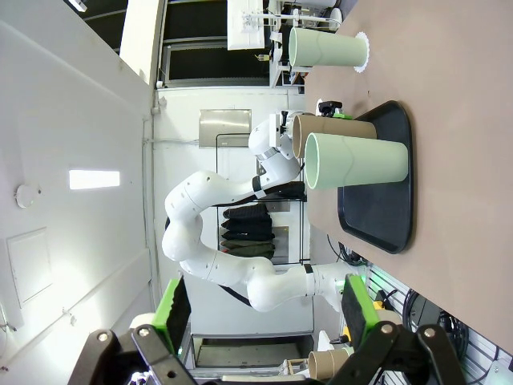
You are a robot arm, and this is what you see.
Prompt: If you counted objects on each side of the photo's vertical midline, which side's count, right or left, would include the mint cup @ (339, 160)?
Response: right

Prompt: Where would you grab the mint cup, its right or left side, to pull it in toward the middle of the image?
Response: left

